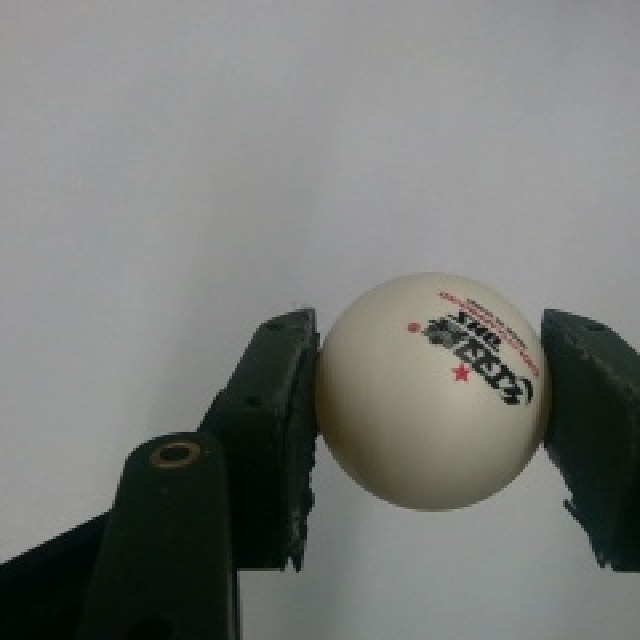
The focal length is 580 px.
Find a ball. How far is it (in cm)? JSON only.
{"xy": [433, 390], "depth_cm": 7.2}
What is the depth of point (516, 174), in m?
0.28
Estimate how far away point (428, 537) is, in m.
0.24
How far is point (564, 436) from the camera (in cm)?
8.5
